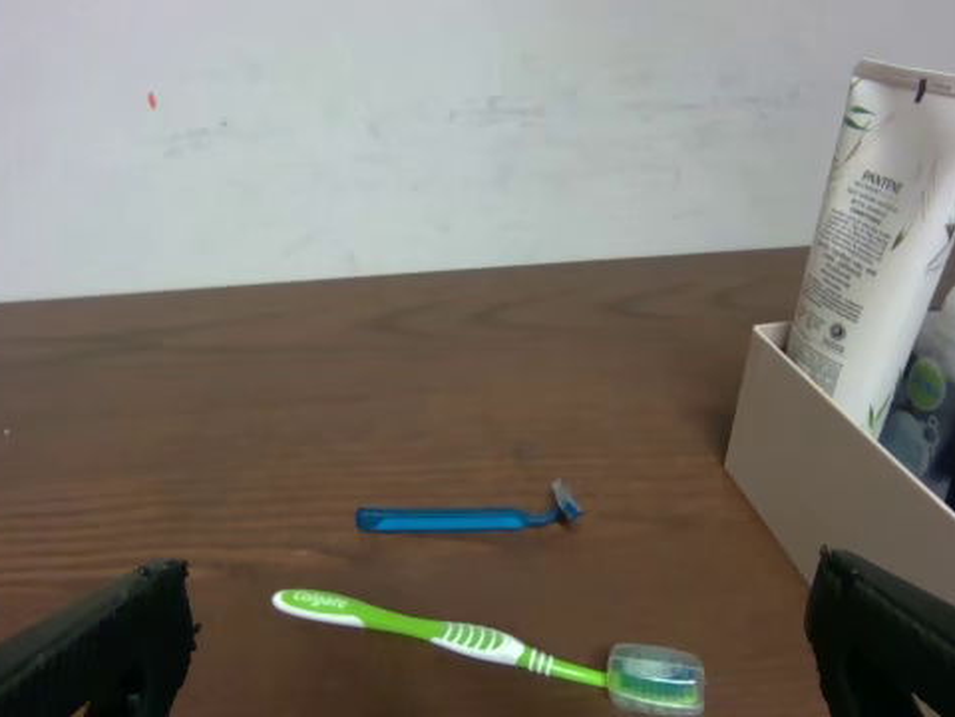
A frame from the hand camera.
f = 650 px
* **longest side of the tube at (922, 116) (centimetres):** 12.8
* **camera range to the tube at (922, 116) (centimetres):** 23.5
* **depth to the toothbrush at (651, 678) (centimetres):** 24.7
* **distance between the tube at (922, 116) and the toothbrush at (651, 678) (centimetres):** 23.3
